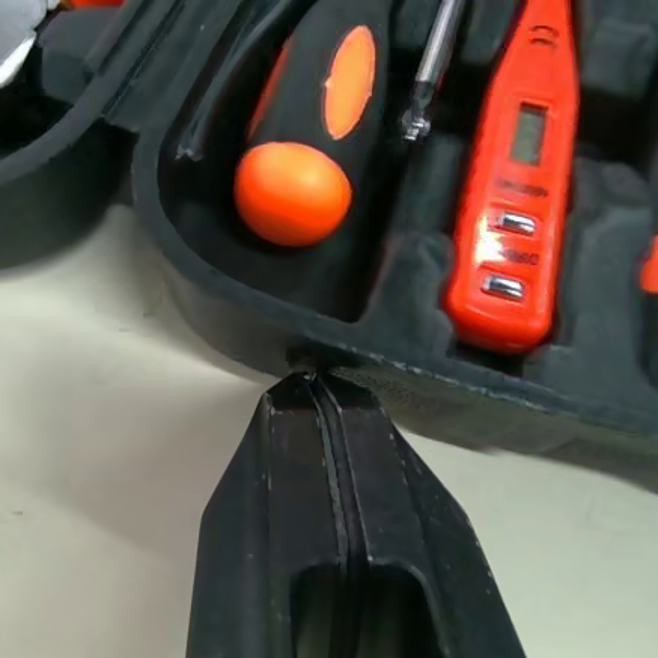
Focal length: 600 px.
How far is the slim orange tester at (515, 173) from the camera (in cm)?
10.5
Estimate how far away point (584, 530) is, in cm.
10.0
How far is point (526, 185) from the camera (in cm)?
10.4
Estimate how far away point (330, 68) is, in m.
0.110
